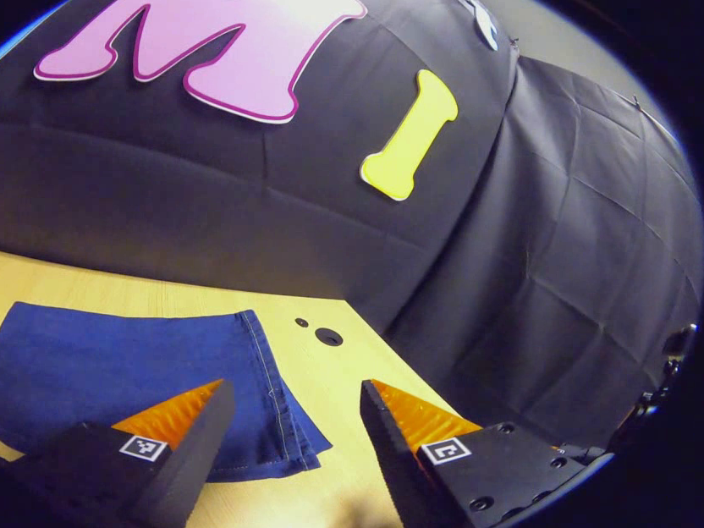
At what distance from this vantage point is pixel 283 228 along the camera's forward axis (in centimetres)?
39.0

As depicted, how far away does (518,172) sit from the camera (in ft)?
1.913

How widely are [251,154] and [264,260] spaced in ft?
0.642

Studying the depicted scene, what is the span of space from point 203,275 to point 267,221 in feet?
0.472

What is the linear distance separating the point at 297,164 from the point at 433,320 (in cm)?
56.3

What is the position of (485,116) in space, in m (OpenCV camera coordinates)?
(0.329, -0.377, 0.484)

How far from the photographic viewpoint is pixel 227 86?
207 mm

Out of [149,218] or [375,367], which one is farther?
[375,367]

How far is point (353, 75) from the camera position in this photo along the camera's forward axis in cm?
28.1

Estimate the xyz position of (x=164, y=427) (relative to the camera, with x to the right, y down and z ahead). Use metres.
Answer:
(-0.059, 0.064, 0.058)

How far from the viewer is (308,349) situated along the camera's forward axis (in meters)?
0.376

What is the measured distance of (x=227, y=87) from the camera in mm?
208

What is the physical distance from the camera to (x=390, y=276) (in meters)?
0.621

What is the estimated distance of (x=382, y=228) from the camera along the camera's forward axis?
0.505 m

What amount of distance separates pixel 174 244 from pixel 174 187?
9.7 cm

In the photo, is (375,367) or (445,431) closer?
(445,431)

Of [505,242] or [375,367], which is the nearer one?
[375,367]

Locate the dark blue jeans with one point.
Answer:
(116, 377)
